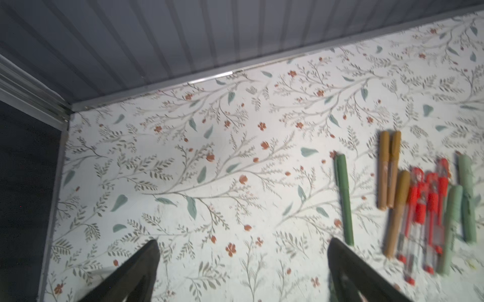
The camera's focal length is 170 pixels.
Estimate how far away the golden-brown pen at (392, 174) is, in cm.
29.3
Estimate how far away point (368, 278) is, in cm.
6.7
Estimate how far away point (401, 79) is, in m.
0.363
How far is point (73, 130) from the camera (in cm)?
35.7
